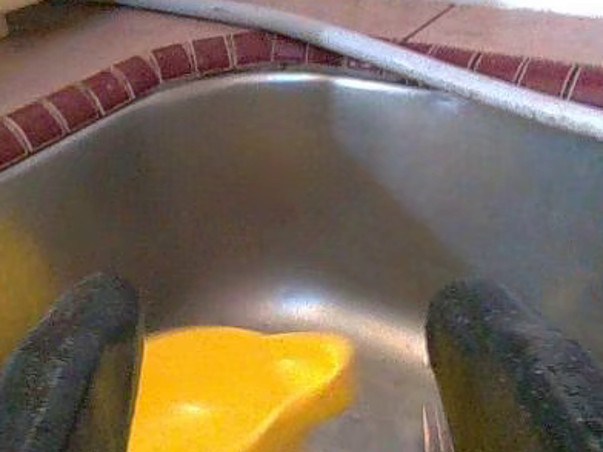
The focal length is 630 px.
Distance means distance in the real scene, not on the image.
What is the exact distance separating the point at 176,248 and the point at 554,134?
168mm

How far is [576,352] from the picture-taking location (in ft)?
0.238

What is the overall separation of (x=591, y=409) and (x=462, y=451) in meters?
0.029

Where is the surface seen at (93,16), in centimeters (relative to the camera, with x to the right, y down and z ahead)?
(-11.3, -11.3, 33.2)

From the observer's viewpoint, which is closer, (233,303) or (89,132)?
(89,132)

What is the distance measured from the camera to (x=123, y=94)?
266 millimetres

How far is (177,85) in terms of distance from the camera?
27.7cm

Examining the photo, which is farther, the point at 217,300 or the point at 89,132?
the point at 217,300

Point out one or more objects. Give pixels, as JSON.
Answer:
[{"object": "yellow bowl", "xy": [216, 429]}]

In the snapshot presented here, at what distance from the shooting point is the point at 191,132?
279mm

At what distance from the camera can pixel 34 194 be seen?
0.232 metres

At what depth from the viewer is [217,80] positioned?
281 millimetres

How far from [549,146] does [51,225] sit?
194 mm

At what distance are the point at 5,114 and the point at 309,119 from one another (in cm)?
12.9

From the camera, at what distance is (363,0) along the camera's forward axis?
0.333m

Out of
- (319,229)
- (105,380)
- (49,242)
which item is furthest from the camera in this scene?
(319,229)

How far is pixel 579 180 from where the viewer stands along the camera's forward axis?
23.9 centimetres

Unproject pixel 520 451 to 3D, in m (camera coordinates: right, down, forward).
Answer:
(0.024, 0.025, 0.068)
